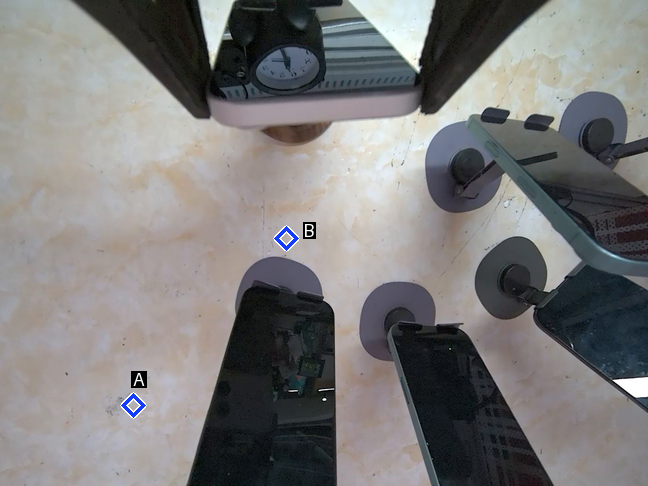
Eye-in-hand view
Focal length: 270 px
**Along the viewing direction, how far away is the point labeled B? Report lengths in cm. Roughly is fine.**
Looks like 26 centimetres.

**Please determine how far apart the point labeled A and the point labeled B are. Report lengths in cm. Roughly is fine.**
Somewhere around 21 centimetres.

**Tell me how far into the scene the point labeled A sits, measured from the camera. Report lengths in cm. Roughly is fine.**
It's roughly 26 centimetres from the lens.

